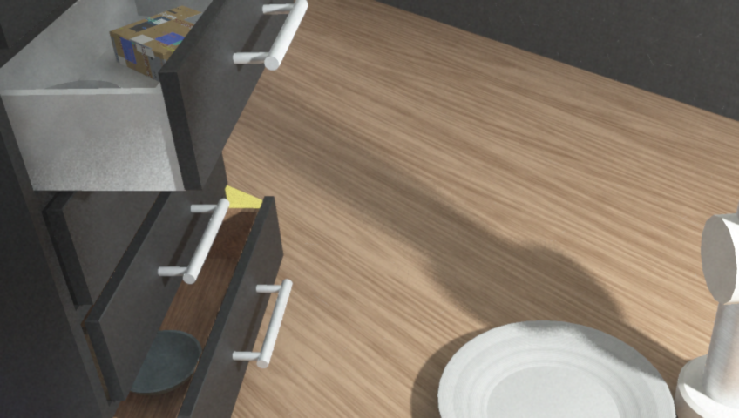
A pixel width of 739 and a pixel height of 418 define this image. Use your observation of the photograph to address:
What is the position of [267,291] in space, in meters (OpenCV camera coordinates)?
(-0.106, 0.086, 0.860)

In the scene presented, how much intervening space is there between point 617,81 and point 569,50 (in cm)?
10.2

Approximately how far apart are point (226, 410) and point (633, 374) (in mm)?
384

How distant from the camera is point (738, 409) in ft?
2.348

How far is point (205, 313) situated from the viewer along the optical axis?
2.959ft

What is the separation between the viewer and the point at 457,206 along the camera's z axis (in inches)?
42.05

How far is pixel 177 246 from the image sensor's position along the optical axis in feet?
2.548

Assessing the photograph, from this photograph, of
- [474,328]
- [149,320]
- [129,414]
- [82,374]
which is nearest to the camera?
[82,374]

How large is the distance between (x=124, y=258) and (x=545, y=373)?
41.4 centimetres

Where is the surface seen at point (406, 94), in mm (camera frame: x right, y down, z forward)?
(61, -187, 1350)

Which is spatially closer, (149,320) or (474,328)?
(149,320)

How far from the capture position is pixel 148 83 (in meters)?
0.683

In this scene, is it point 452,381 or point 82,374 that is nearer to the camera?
point 82,374

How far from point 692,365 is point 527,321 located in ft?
0.529

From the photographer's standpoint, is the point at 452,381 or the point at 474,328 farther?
the point at 474,328

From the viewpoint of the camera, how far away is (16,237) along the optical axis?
555 mm

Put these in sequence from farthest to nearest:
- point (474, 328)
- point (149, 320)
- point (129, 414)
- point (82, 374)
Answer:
point (474, 328), point (129, 414), point (149, 320), point (82, 374)

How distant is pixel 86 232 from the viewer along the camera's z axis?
0.596 meters

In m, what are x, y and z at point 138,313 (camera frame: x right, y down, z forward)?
(-0.193, 0.087, 0.688)

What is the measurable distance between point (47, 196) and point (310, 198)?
1.845 ft

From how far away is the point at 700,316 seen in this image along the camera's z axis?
2.843 feet

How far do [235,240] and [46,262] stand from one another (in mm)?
406

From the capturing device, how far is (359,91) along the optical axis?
4.497ft
